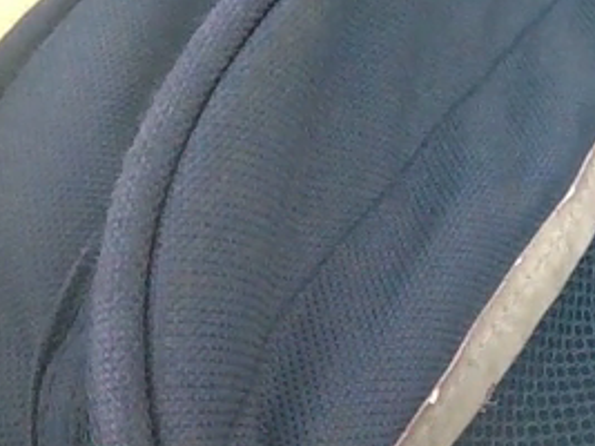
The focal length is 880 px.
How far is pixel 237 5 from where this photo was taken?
11.1 cm

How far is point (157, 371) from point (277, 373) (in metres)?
0.019

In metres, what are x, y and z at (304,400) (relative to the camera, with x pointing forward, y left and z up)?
(0.102, -0.001, -0.021)

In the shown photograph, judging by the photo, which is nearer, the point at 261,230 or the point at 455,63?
the point at 261,230

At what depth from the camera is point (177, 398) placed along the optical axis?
86 mm

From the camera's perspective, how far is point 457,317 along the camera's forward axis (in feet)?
0.405

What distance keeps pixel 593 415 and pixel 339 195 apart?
0.176 ft

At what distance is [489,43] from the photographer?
0.514 ft

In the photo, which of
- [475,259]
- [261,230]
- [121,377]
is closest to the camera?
[121,377]

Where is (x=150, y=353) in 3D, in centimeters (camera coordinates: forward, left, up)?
(8.8, 1.5, -1.3)

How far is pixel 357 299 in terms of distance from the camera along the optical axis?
4.60 inches

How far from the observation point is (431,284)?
12.5cm

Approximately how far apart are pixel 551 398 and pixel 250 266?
0.201 ft

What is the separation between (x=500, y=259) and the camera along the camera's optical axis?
0.439 feet

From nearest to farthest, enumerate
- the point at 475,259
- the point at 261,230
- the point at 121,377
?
the point at 121,377 < the point at 261,230 < the point at 475,259

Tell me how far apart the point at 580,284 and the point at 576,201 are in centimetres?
1.3

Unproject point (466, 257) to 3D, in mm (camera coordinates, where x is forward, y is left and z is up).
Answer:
(131, -25, -5)

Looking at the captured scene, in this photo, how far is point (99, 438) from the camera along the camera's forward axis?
0.266 ft

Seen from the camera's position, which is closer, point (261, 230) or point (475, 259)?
point (261, 230)

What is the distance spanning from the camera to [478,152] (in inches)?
5.70
